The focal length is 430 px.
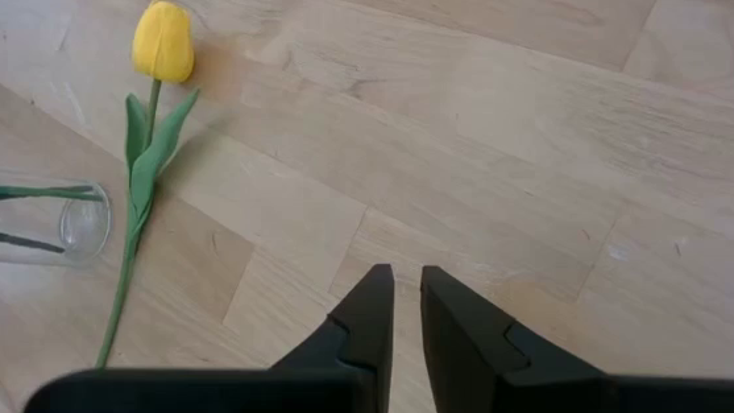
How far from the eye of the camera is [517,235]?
7.15 inches

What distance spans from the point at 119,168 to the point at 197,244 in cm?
9.1

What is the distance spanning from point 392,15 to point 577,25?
0.292 ft

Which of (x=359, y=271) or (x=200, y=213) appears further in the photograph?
(x=200, y=213)

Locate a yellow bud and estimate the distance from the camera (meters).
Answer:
(162, 38), 0.245 meters

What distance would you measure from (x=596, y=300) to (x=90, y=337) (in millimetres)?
299

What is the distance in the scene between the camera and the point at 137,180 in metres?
0.26

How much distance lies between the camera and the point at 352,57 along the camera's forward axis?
22.6cm

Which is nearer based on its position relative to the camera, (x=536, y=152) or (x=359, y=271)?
(x=536, y=152)

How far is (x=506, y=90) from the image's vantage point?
0.627 feet

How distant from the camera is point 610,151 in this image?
17.1 cm

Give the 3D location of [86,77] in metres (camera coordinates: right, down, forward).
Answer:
(-0.209, -0.096, 0.316)

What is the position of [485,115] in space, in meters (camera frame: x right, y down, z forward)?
(0.054, -0.041, 0.194)

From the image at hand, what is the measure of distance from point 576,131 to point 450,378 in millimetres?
137

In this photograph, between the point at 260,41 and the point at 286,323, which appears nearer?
the point at 286,323

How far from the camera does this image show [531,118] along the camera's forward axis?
185 mm

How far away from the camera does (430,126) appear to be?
0.20 meters

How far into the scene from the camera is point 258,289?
0.757 feet
